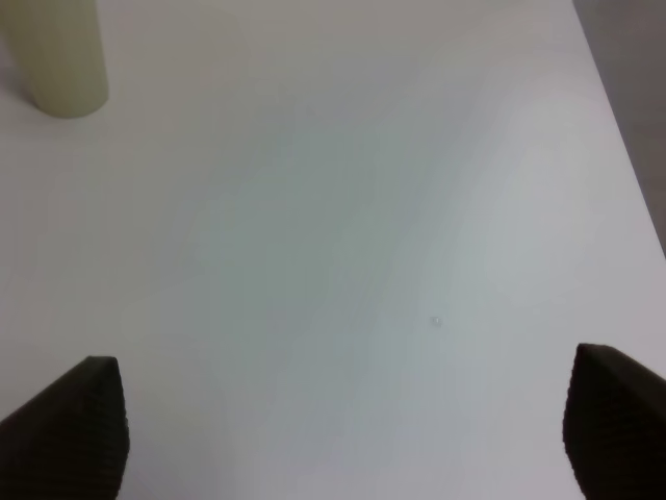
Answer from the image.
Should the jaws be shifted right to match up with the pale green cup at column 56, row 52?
No

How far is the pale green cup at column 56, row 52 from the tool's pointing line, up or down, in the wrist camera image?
Up: 3.8cm

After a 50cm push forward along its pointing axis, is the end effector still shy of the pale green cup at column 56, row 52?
No

